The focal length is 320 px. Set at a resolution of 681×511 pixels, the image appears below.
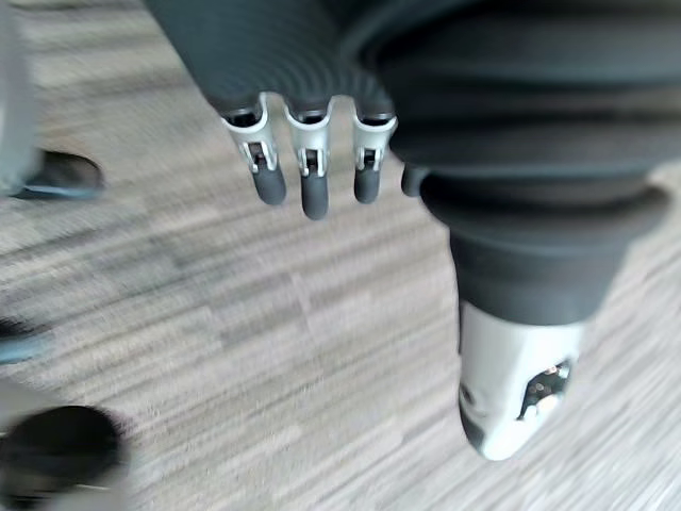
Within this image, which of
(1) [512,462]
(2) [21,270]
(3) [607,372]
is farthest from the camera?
(3) [607,372]

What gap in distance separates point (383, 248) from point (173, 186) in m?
0.439

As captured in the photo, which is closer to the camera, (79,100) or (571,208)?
(571,208)

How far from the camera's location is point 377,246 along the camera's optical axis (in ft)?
2.437

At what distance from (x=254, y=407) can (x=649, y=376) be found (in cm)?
175.0

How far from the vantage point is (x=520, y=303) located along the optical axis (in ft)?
0.214

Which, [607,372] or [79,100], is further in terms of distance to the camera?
[607,372]

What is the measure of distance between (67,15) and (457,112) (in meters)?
0.696

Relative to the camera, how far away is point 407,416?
2.748 feet

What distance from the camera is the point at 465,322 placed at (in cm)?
8.1

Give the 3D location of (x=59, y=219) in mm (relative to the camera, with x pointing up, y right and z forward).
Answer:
(67, -442, 488)

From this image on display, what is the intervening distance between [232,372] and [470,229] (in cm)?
65.1

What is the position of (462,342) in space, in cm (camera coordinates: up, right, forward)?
(-2.2, 3.1, 9.1)

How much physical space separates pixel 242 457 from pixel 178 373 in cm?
22.4

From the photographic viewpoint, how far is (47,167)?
461mm

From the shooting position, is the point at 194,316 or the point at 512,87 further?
the point at 194,316

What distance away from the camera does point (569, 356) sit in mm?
75

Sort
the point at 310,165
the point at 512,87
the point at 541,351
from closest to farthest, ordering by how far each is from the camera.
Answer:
1. the point at 512,87
2. the point at 541,351
3. the point at 310,165

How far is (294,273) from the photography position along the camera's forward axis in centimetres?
65.8

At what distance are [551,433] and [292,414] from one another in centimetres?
98.4

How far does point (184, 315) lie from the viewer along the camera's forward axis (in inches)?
22.61

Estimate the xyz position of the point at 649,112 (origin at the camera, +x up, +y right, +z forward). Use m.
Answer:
(0.021, 0.041, 0.044)

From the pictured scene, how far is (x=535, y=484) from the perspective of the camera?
44.29 inches
